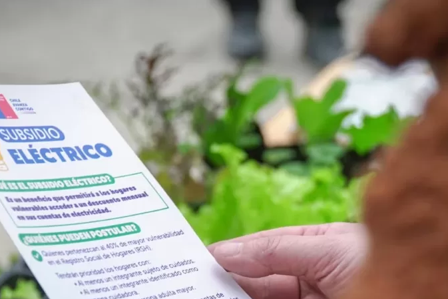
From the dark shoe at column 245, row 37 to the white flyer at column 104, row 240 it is 1745 millimeters.
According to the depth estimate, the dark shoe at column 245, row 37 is 2316 millimeters from the camera.
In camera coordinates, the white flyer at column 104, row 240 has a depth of 625 millimeters.
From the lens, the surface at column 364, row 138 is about 1081 millimeters away.
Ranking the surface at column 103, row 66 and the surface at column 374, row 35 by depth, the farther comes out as the surface at column 103, row 66.
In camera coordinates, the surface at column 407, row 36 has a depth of 427 millimeters.
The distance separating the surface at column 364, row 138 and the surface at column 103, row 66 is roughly 1307 millimeters.
